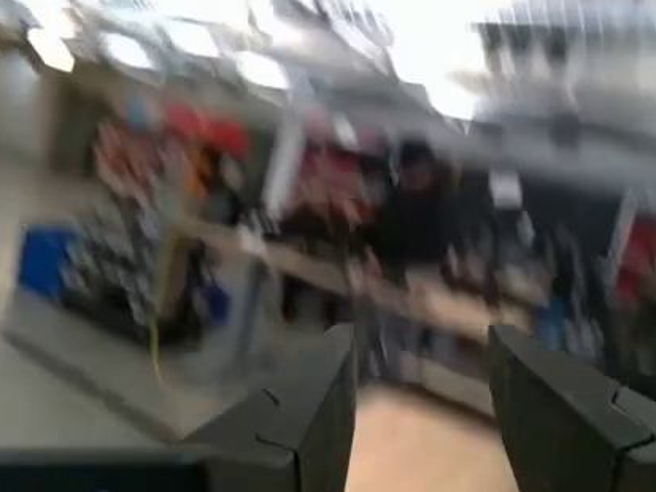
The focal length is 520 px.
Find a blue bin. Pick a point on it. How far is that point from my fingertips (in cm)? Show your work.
Where the fingertips would meet: pixel (426, 350), depth ≈ 11.0 cm
Blue bin: pixel (48, 238), depth ≈ 325.6 cm
Forward = object depth - fingertip depth = 325.6 - 11.0 = 314.6 cm
Right of the fingertips ≈ -212.0 cm
Down from the fingertips ≈ -15.5 cm
Distance = √(forward² + right² + down²) = √(314.6² + (-212.0)² + (-15.5)²) = 379.7 cm
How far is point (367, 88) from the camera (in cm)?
400.0
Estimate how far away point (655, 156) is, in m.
3.60
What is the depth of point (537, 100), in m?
3.75
